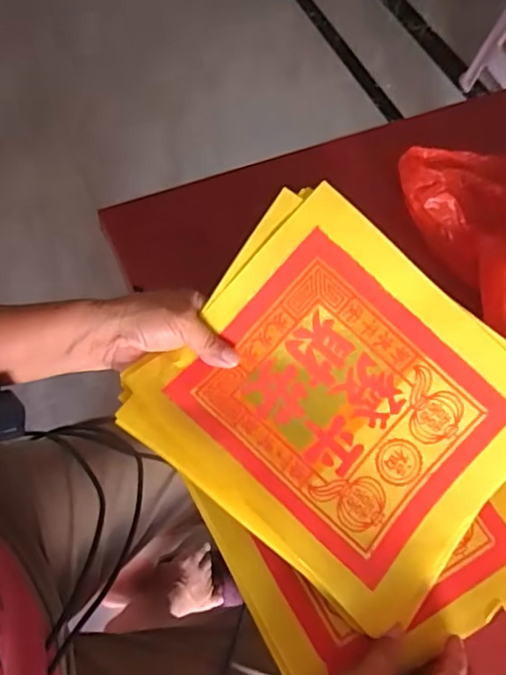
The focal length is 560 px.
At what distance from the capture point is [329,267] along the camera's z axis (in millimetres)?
439

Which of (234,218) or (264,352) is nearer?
(264,352)

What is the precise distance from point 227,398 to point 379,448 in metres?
0.12

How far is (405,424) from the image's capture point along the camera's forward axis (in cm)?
44.0

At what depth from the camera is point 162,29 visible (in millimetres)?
2202

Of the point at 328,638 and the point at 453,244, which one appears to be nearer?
the point at 328,638

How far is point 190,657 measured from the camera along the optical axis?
467 mm

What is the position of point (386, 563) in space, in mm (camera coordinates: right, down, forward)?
(96, 164, 401)

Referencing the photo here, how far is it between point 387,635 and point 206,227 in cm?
44.2

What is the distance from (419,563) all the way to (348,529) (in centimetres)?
5.7

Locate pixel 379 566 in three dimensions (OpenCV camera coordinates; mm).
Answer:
(91, 165, 399)

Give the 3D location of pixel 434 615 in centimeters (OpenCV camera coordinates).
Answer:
(13.3, 20.5, 40.7)

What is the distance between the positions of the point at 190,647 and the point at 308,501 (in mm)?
194

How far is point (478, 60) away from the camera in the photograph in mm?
1529

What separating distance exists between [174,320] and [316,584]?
21.6 cm

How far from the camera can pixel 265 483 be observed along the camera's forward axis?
16.01 inches

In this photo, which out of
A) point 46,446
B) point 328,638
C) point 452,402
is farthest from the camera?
point 46,446

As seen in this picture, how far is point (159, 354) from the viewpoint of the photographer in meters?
0.43

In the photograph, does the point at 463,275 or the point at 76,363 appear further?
the point at 463,275

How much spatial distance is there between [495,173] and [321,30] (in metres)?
1.29

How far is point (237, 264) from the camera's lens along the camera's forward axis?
440mm

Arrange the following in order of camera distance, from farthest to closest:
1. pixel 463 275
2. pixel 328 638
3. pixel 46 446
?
pixel 463 275 → pixel 46 446 → pixel 328 638

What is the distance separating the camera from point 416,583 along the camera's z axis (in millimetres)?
404
